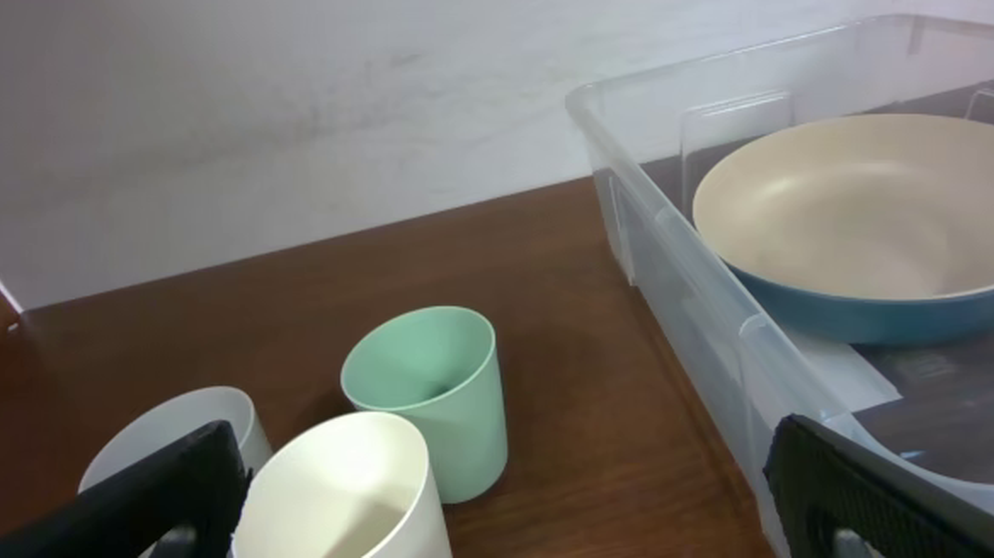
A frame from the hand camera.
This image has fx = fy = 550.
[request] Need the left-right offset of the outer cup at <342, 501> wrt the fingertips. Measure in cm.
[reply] 7.7cm to the left.
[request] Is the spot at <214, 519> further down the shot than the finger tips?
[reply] Yes.
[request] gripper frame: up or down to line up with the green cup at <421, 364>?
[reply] Down.
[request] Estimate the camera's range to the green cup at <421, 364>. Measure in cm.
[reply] About 31.9cm.
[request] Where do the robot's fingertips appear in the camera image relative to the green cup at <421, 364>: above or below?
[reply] Below.
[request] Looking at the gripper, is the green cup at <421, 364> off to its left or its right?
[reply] Left.
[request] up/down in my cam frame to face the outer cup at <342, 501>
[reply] Down.
